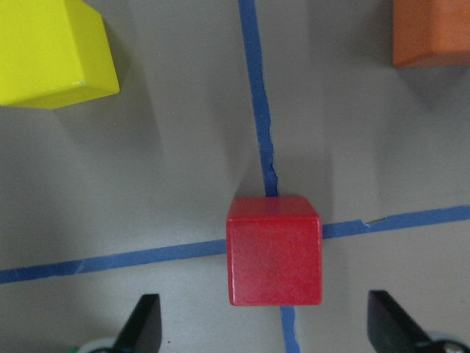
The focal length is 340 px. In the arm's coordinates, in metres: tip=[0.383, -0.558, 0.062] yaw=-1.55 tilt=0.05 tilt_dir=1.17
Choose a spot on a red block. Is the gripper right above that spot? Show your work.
Red block: pixel (274, 250)
Spot straight below the gripper: (260, 284)
Error right in the picture ≈ 0.006 m
Error up in the picture ≈ 0.019 m
Picture right, in the arm's axes = (cos(yaw), sin(yaw)) = (cos(-1.55), sin(-1.55)) = (0.021, -1.000)
Picture up, in the arm's axes = (-sin(yaw), cos(yaw)) = (1.000, 0.021)
Move = error right · picture right + error up · picture up = 0.006 · (0.021, -1.000) + 0.019 · (1.000, 0.021) = (0.019, -0.006) m
Target = tip + move = (0.383, -0.558) + (0.019, -0.006) = (0.402, -0.564) m
Distance to move = √(0.019² + (-0.006)²) = 0.01992 m
Lined up (within 0.02 m)? 0.01992 < 0.02, so yes
